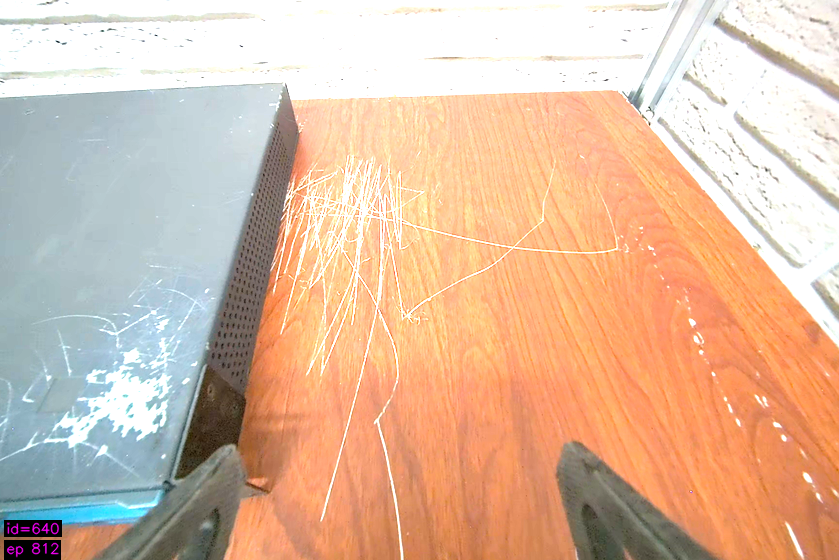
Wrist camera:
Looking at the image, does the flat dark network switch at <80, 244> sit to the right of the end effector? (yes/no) no
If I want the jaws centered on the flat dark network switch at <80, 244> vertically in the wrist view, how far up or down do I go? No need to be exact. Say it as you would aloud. up by two centimetres
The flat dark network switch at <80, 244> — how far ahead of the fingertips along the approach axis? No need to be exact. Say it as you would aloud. eleven centimetres
